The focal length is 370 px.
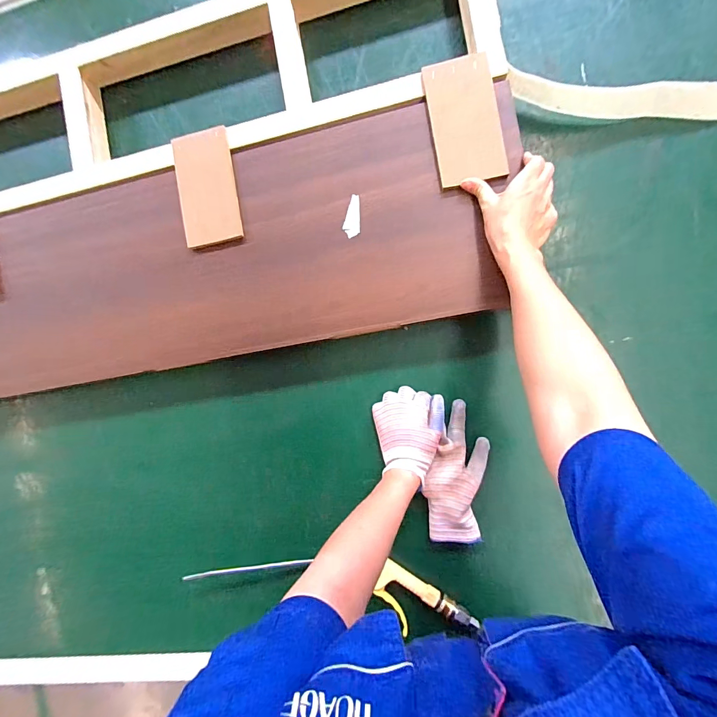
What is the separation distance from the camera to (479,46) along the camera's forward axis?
48.5cm

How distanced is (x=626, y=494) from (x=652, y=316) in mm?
384

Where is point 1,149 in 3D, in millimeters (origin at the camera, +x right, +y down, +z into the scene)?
(-653, -383, 669)

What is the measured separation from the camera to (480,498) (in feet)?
1.757

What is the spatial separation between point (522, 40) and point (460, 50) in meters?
0.086

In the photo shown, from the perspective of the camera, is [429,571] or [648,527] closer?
[648,527]

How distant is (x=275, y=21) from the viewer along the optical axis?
0.529 meters

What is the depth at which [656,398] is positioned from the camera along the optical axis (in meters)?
0.515

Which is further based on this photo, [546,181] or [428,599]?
[428,599]

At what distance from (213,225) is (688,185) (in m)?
0.661

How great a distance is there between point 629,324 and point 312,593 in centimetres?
52.3

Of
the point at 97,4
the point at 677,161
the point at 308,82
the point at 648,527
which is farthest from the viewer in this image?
the point at 97,4

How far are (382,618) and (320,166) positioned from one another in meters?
0.528

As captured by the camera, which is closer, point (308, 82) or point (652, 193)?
point (652, 193)

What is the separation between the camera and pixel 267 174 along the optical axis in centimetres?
52.2

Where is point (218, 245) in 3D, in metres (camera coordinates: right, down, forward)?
(-0.203, -0.164, 0.529)

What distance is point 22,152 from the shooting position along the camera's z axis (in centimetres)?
68.9

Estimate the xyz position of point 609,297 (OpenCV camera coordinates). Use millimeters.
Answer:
(350, -85, 511)

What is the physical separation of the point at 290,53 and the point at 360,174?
228mm

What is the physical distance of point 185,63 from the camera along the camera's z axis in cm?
62.5

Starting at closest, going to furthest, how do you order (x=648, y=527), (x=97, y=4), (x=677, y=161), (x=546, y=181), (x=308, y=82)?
(x=648, y=527) → (x=546, y=181) → (x=677, y=161) → (x=308, y=82) → (x=97, y=4)

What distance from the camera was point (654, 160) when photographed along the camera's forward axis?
49.9cm

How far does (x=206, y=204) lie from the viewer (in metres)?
0.530
